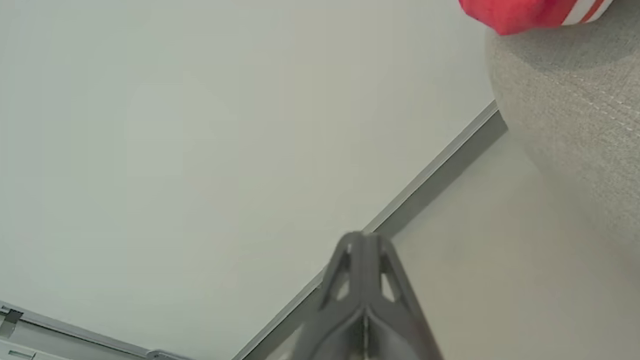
From the viewpoint of this photo, the point at [537, 145] is 12.2 inches away.
In this image, the depth of the point at [558, 212] is roughly 22.1 inches.
The vector from the point at [3, 79] to the point at [537, 145] has a length of 24.9 inches.
Measured from the camera, the point at [318, 72] is 24.6 inches away.
The camera sees the point at [3, 79] at a depth of 22.6 inches.
From where the picture was taken, the point at [541, 6] is about 8.3 inches away.
As the crow flies, the point at [539, 194] to the point at [343, 81] is 13.0 inches.
